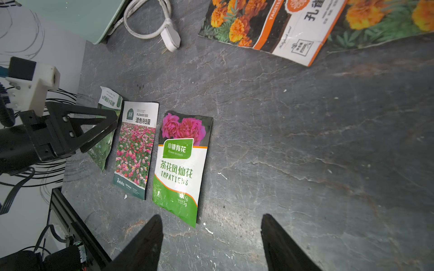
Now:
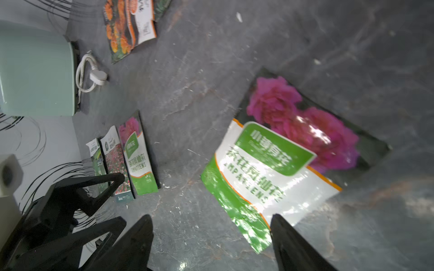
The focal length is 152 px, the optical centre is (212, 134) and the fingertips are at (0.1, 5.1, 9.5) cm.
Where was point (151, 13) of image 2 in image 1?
[325, 35]
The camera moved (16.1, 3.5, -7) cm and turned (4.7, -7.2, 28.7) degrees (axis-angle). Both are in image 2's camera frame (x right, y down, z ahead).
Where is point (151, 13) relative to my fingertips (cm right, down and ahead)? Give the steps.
Same point in image 1: (325, 35)
Lens distortion: small
With the camera's turn undone = (325, 35) rotated by (-4.7, 7.2, -28.7) degrees = (286, -2)
Parallax in x = 286 − 151 = 135 px
Pixels from centre = 286 − 212 = 74 px
Depth = (focal length × move right − pixels from centre × move ahead) ÷ parallax = (152 × 16.1 − 74 × (-7)) ÷ 135 = (2447.2 − (-518)) ÷ 135 = 2965.2 ÷ 135 = 22.0 cm
Right of the camera ≈ -8.8 cm
Down from the camera ≈ -16.4 cm
From the fingertips = (right, down, depth) − fingertips = (-8.8, -16.4, 22.0) − (0.1, 5.1, 9.5) = (-8.9, -21.5, 12.5) cm
Would the fingertips close on that exact spot? no
